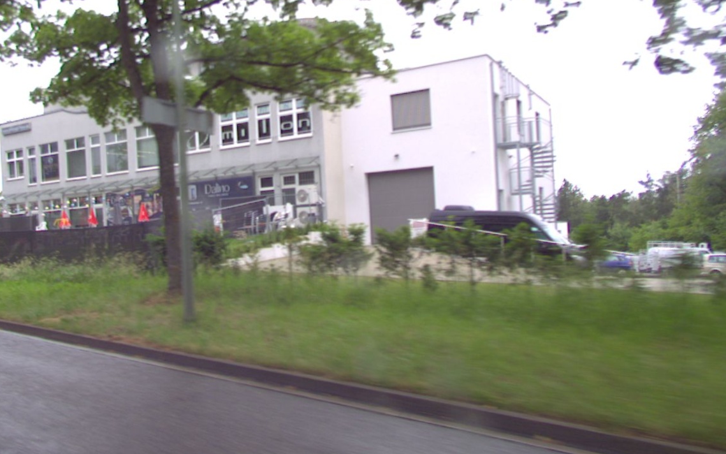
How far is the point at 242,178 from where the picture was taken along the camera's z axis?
31947mm

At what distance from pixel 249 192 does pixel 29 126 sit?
18.2 m

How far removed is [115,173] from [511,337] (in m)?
33.4

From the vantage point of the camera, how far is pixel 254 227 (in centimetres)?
2956

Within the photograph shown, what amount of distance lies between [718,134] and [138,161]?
57.8 m

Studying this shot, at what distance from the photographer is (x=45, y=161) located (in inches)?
1522

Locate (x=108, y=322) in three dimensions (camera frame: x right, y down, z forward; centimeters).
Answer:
(-386, 141, 920)

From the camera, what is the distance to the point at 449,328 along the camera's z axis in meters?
8.14

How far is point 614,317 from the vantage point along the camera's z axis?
785 centimetres

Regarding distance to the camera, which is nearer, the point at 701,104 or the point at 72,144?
the point at 72,144

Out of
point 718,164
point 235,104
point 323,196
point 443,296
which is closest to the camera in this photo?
point 443,296

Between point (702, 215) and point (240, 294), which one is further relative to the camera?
point (702, 215)

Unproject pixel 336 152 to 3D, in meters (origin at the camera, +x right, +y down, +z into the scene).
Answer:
(-1.38, -3.56, 31.22)

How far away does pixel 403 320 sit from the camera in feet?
28.4

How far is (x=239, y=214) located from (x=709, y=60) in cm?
2152

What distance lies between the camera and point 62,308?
1074 centimetres

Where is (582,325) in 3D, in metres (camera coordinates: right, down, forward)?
(2.49, 1.11, 7.91)

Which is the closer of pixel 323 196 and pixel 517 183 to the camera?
pixel 323 196

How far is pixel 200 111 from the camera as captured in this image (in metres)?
9.20

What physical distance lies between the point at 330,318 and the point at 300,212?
70.0 ft

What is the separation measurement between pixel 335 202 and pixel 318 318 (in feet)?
74.3

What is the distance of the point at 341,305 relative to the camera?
9804mm

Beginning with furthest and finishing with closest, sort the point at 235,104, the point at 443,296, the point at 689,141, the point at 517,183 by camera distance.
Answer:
the point at 689,141 > the point at 517,183 > the point at 235,104 > the point at 443,296
